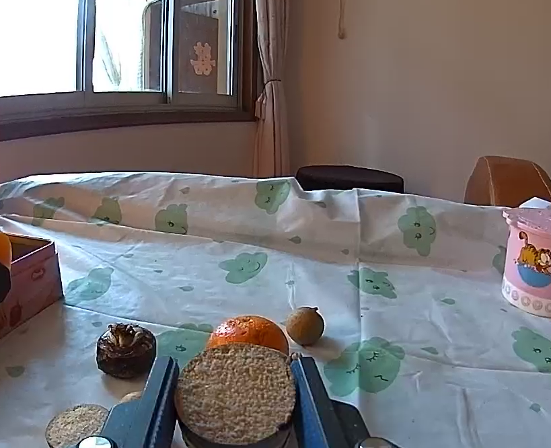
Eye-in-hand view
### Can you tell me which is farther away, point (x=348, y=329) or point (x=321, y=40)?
Point (x=321, y=40), it's more distant.

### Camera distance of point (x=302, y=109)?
Around 268 cm.

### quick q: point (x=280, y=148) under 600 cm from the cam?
yep

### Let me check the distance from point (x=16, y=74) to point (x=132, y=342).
The distance is about 147 cm.

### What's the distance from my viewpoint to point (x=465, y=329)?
It's about 30 cm away.

